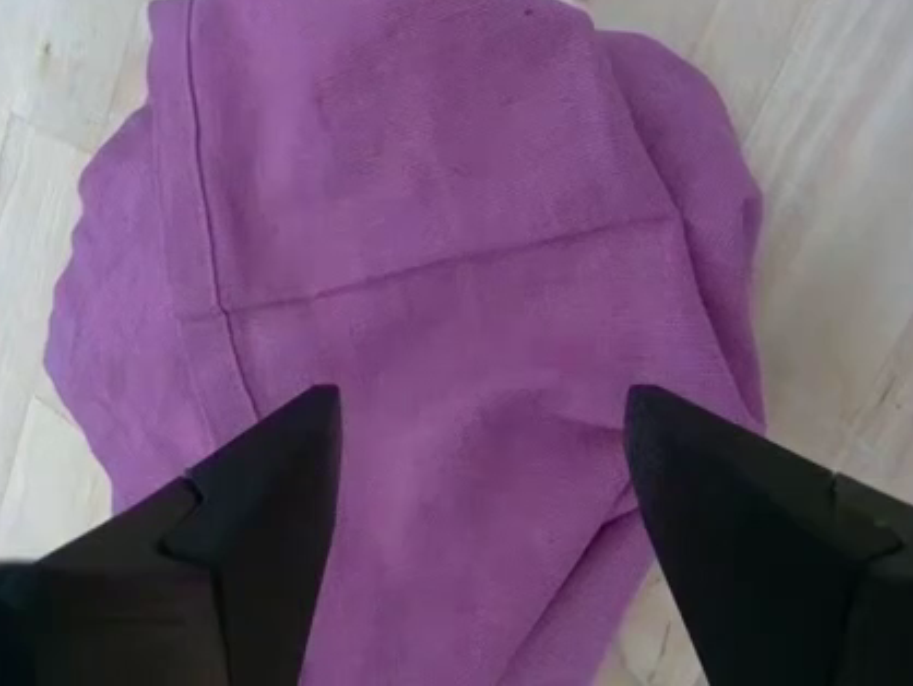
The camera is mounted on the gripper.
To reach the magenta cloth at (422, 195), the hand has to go left.
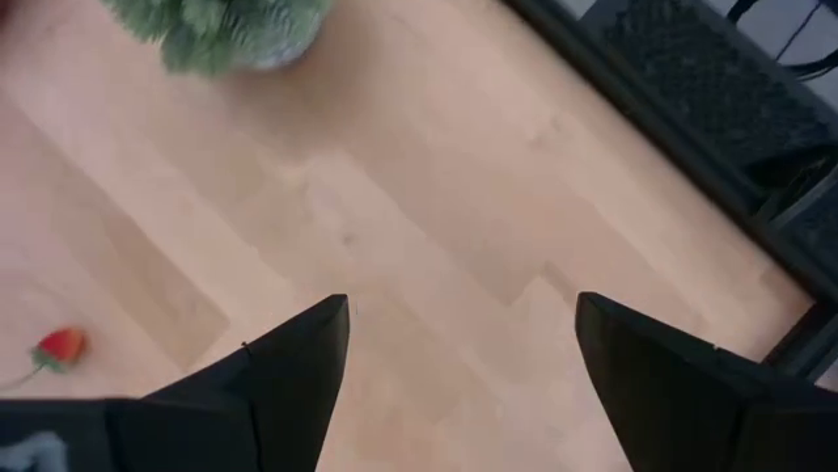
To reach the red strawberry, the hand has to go left.
